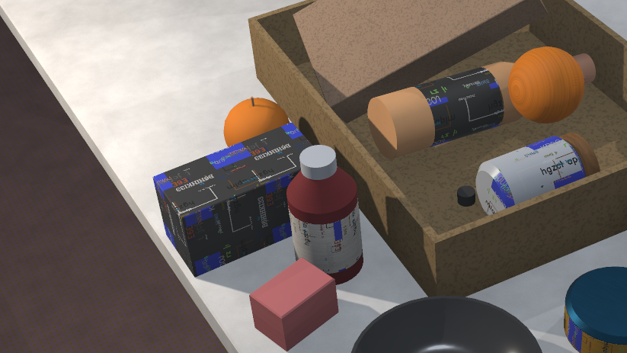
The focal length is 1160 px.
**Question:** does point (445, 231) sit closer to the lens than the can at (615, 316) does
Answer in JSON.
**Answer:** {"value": false}

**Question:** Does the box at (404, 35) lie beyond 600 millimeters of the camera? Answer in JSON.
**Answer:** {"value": true}

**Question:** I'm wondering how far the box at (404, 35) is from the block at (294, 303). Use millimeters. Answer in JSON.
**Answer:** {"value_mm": 325}

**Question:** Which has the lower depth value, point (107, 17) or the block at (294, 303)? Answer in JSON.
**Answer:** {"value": "block at (294, 303)"}

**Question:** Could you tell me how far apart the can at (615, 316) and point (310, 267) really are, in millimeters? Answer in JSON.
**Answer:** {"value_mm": 249}

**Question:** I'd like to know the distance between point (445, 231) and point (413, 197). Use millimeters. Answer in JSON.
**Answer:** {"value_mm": 56}

